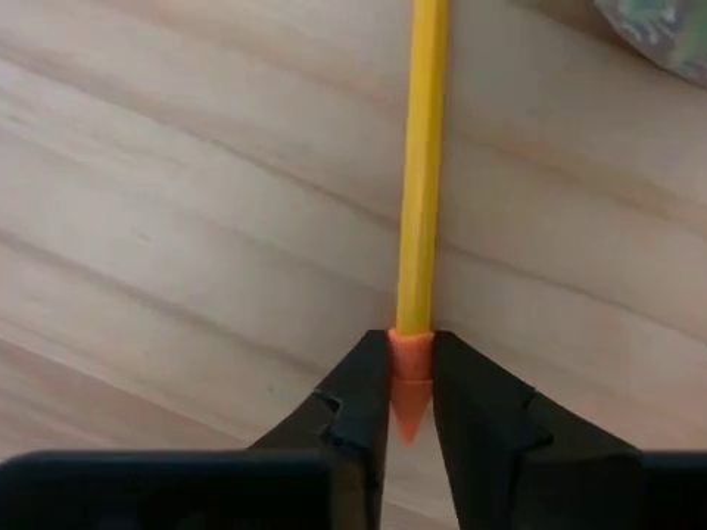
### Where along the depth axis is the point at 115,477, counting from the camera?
3.5 cm

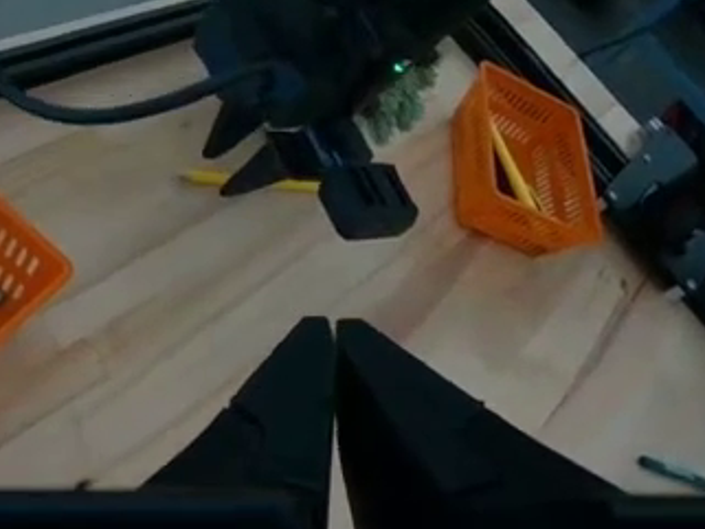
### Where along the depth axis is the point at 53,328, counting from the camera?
36.8 cm

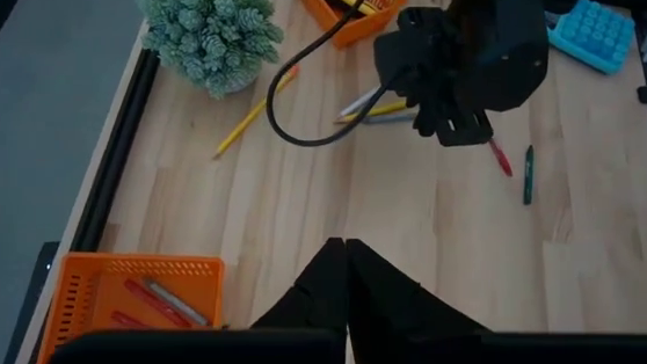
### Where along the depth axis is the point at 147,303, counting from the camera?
38.8 cm

